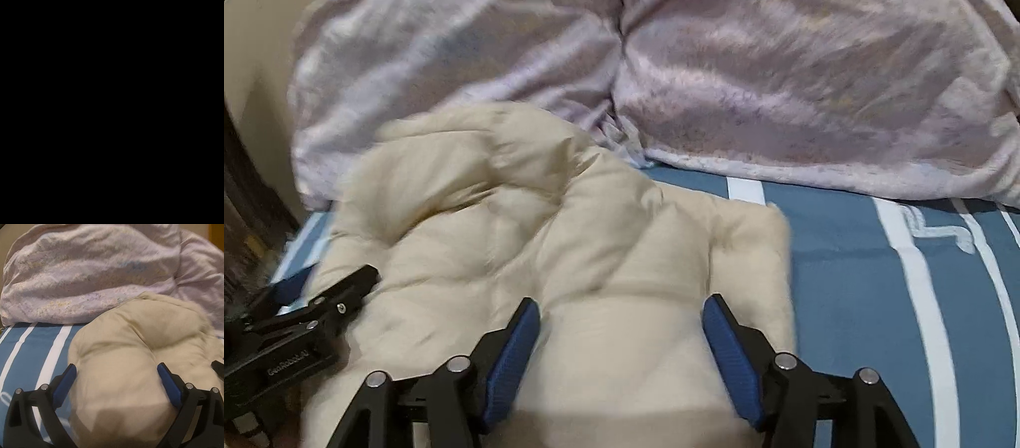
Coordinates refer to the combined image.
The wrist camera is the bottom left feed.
Prompt: Please tell me the depth of the beige puffer jacket @ <135, 348> as seen from the camera. Answer in mm.
Response: 109 millimeters.

Prompt: The spot at pixel <37, 275> farther than the spot at pixel <98, 366> by? Answer in mm.
Response: 97 millimeters.

Prompt: What's the distance from my viewpoint to the spot at pixel <144, 286>? Answer in mm.
Response: 222 millimeters.

Prompt: The spot at pixel <27, 321> is how far from the camera? Answer in mm.
Response: 239 millimeters.

Prompt: Please tell me the depth of the spot at pixel <156, 259> as seen from the camera. Answer in mm.
Response: 175 millimeters.

Prompt: Seen from the camera, which is farther off, the spot at pixel <30, 368> or the spot at pixel <82, 277>?
Response: The spot at pixel <82, 277>.

Prompt: Distance of the beige puffer jacket @ <135, 348> relative to the spot at pixel <156, 259>? Answer in mm.
Response: 210 millimeters.

